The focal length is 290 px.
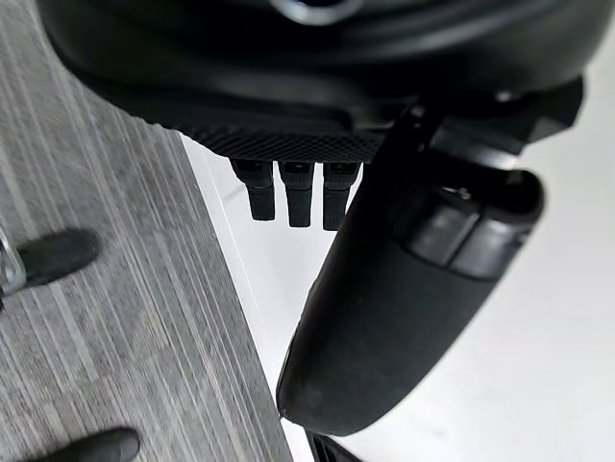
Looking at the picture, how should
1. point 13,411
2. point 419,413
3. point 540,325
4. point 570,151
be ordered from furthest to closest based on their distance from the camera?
point 13,411 → point 419,413 → point 540,325 → point 570,151

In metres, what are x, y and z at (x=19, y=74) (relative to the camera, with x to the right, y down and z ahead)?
(-0.485, -0.271, 0.444)

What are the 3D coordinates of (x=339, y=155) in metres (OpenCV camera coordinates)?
(0.005, -0.025, 0.082)

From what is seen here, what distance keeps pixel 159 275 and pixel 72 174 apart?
21.8cm

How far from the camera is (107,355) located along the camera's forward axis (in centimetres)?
48.7

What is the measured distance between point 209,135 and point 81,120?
1.974 ft

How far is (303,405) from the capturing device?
65 millimetres

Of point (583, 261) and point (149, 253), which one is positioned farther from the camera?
point (149, 253)

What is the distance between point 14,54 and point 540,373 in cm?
78.3

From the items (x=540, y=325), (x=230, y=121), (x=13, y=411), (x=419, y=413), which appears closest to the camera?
(x=230, y=121)

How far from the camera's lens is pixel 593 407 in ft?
0.53

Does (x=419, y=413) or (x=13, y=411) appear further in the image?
(x=13, y=411)

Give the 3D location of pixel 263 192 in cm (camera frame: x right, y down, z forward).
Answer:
(-3.1, -2.7, 15.2)

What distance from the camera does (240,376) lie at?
1.992 feet

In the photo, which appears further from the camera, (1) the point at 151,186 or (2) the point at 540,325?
(1) the point at 151,186

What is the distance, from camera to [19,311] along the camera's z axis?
1.413 ft

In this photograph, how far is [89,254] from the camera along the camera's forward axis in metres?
0.48

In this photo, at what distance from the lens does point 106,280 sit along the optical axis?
0.49m

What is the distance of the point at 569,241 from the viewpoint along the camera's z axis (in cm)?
14.8

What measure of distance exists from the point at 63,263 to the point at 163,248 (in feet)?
0.48

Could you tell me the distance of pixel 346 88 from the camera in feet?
0.14

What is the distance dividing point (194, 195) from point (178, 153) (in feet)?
0.29

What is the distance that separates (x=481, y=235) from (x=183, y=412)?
659 mm
